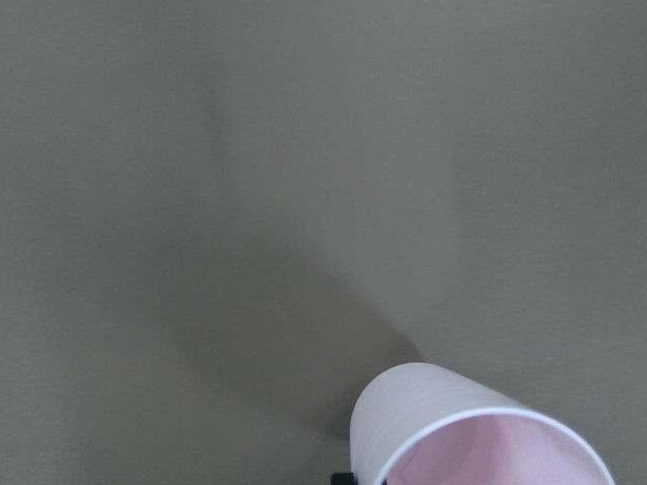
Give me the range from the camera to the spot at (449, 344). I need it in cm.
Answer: I'd say 22.9 cm.
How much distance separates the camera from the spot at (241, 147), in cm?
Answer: About 21.4 cm from the camera.
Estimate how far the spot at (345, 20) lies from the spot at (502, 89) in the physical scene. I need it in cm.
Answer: 7.9 cm or so.
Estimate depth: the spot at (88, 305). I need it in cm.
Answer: 21.3 cm, roughly.
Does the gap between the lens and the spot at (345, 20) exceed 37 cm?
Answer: no
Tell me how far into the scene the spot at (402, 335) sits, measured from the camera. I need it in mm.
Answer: The spot at (402, 335) sits about 226 mm away.
